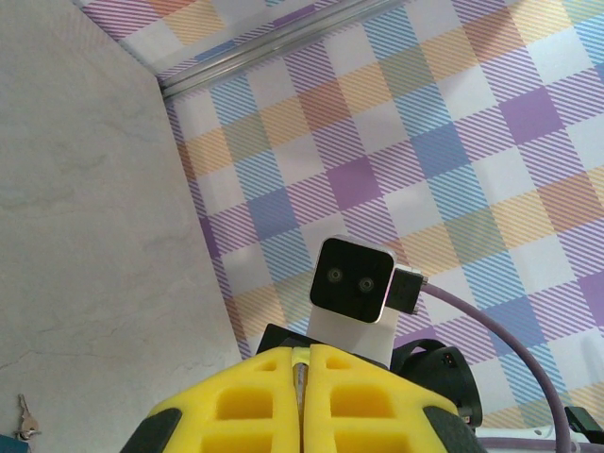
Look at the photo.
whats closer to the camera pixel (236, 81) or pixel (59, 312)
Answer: Pixel (59, 312)
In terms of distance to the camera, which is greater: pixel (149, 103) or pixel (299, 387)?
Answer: Pixel (149, 103)
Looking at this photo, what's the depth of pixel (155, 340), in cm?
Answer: 42.7 centimetres
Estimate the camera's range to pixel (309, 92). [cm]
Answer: 77.0 centimetres
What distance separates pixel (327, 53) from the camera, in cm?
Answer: 77.0 centimetres
